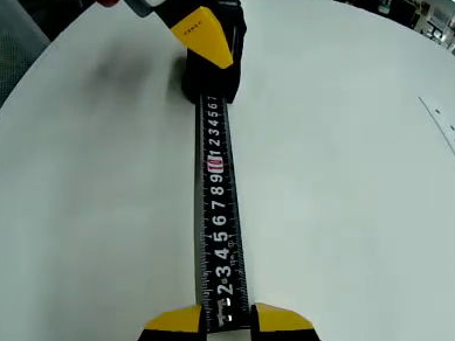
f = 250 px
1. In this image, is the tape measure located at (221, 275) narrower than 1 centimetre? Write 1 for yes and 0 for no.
0
